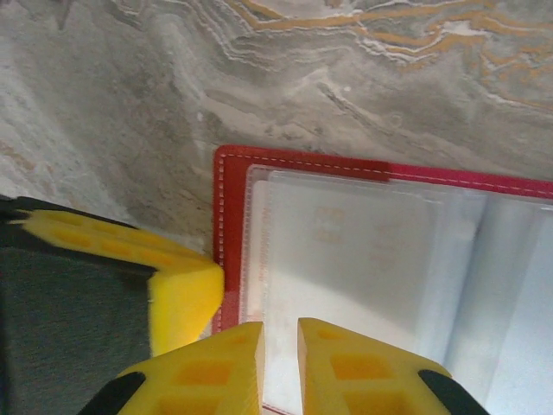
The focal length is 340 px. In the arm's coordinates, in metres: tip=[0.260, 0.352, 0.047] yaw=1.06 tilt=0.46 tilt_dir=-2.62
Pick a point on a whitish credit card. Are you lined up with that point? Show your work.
Whitish credit card: pixel (346, 251)
Where the gripper would land: (310, 295)
Gap right in the picture ≈ 0.012 m
Gap up in the picture ≈ 0.018 m
Picture right, in the arm's axes = (cos(yaw), sin(yaw)) = (cos(1.06), sin(1.06)) = (0.489, 0.872)
Picture up, in the arm's axes = (-sin(yaw), cos(yaw)) = (-0.872, 0.489)
Move = gap right · picture right + gap up · picture up = 0.012 · (0.489, 0.872) + 0.018 · (-0.872, 0.489) = (-0.010, 0.019) m
New position = tip + move = (0.260, 0.352) + (-0.010, 0.019) = (0.250, 0.371) m
Distance to move = √((-0.010)² + 0.019²) = 0.021 m
Lined up (within 0.02 m)? 0.021 ≥ 0.02, so no
